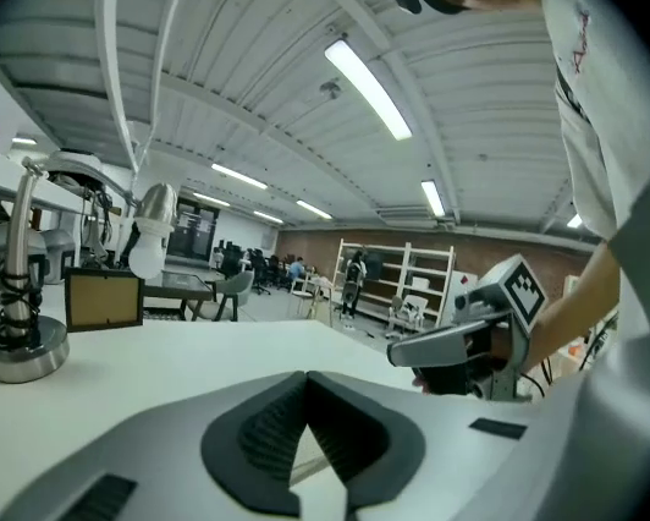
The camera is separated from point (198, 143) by 2.810 m.
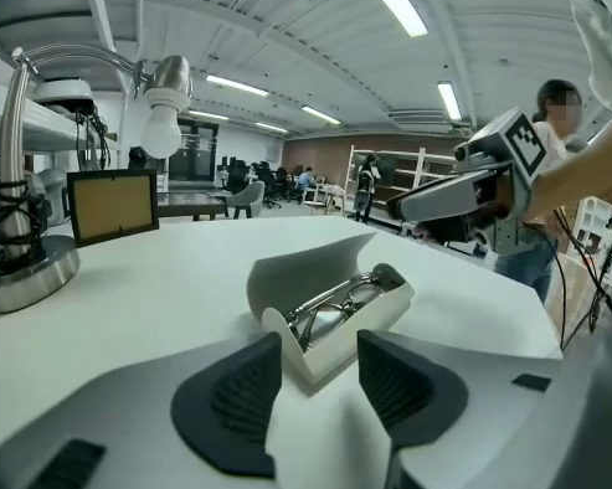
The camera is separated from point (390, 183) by 3.977 m.
